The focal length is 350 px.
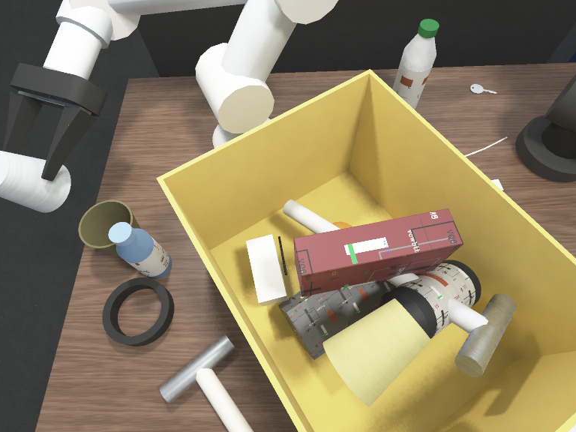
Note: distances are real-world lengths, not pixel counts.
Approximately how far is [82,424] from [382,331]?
1.451 ft

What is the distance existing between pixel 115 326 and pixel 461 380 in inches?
19.77

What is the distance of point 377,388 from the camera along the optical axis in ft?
0.980

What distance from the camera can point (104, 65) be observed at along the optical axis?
5.716ft

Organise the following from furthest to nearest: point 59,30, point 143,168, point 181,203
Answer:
point 143,168 > point 59,30 > point 181,203

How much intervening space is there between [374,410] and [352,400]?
3.1 centimetres

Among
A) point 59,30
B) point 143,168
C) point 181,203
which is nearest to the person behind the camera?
point 181,203

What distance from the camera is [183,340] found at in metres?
0.523

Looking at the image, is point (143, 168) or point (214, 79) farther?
point (143, 168)

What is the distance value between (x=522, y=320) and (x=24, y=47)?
2381 mm

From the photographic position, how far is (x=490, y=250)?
0.421 meters

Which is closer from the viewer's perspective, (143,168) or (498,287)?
(498,287)

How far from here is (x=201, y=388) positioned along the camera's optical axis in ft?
1.614

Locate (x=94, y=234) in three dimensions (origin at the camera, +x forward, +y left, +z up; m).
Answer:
(0.554, 0.305, -0.029)

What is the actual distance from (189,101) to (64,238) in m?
0.919

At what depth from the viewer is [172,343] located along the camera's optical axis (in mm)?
521

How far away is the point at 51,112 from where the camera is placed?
1.615m

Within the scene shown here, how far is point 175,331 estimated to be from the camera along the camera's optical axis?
529 mm

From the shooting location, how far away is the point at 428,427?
18.02 inches

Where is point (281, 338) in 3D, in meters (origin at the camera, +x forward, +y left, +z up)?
(0.515, 0.010, -0.181)

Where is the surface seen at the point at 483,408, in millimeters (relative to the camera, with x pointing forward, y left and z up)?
(409, -230, -226)

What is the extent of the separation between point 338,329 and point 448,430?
0.172 meters

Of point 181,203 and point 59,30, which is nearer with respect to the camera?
point 181,203
